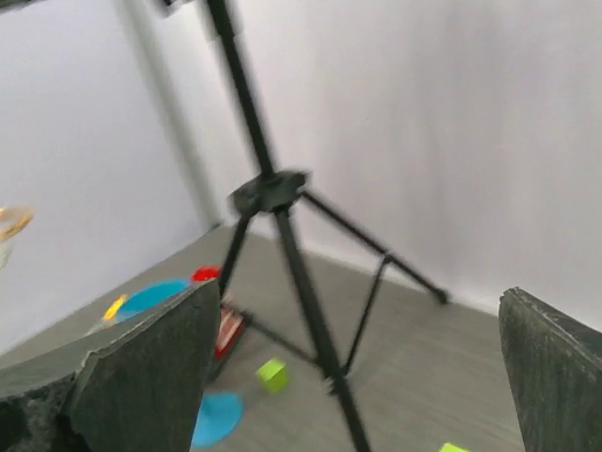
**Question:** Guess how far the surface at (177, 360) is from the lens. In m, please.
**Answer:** The depth is 0.123 metres.

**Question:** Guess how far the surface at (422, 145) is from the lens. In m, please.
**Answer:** The depth is 0.606 metres.

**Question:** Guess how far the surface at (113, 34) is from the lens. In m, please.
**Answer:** The depth is 0.930 metres.

